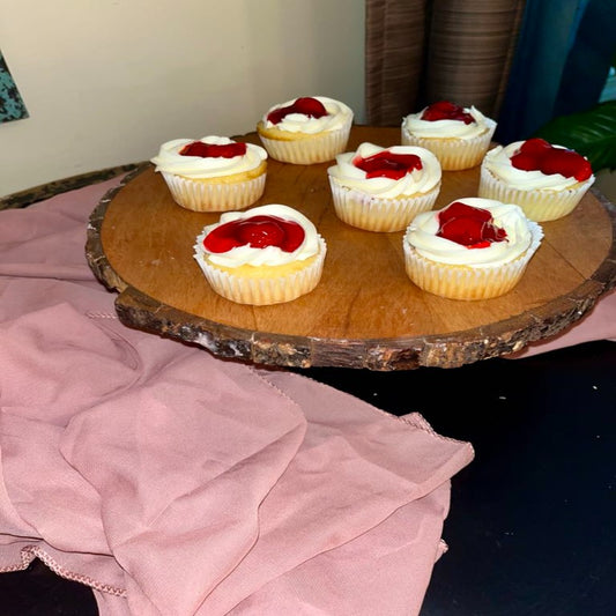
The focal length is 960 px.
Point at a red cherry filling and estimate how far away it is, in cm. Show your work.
Location: (255, 235)
Opposite edges: (205, 238), (303, 231)
Apparent span = sqrt((303 - 205)**2 + (238 - 231)**2) = 98 px
True span ~ 5.1 cm
Distance from the camera = focal length * true span / apparent span = 960 * 5.1 / 98 = 50.0 cm
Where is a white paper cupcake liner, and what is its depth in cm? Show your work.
Location: (468, 274)
Opposite edges: (410, 279), (526, 266)
Apparent span = sqrt((526 - 410)**2 + (279 - 266)**2) = 117 px
True span ~ 5.9 cm
Distance from the camera = focal length * true span / apparent span = 960 * 5.9 / 117 = 48.4 cm
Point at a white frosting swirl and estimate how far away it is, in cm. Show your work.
Location: (474, 255)
Opposite edges: (405, 240), (541, 231)
Apparent span = sqrt((541 - 405)**2 + (240 - 231)**2) = 136 px
True span ~ 7.0 cm
Distance from the camera = focal length * true span / apparent span = 960 * 7.0 / 136 = 49.4 cm
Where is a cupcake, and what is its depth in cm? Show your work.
Location: (470, 249)
Opposite edges: (405, 259), (542, 236)
Apparent span = sqrt((542 - 405)**2 + (259 - 236)**2) = 139 px
True span ~ 7.1 cm
Distance from the camera = focal length * true span / apparent span = 960 * 7.1 / 139 = 49.0 cm
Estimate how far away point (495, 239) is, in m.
0.49
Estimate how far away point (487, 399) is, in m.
0.58
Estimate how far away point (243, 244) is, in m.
0.49
